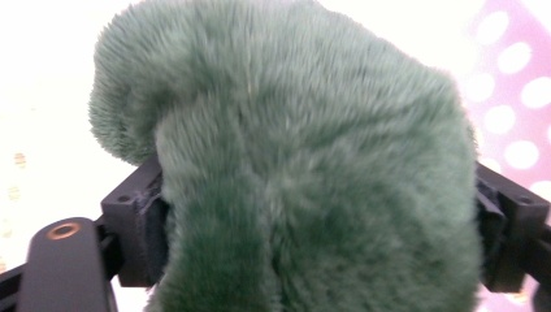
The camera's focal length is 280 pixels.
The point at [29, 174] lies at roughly 148 millimetres from the camera.
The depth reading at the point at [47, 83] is 168 millimetres.
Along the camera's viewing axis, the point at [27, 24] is 185 millimetres out.
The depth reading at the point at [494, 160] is 110 millimetres.
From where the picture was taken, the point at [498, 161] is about 108 millimetres away.
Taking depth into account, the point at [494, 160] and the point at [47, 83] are 234 millimetres apart.
